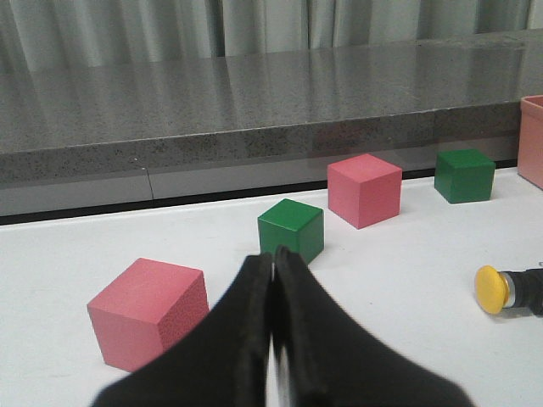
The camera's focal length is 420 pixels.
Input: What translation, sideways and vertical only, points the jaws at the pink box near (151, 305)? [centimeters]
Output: Left 8.2 cm, then down 11.0 cm
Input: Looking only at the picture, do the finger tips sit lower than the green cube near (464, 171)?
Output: Yes
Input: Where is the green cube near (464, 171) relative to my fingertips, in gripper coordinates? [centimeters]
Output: Right 22.7 cm, then down 8.2 cm, then forward 36.0 cm
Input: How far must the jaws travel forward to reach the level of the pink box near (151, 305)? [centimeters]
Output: Approximately 15.1 cm
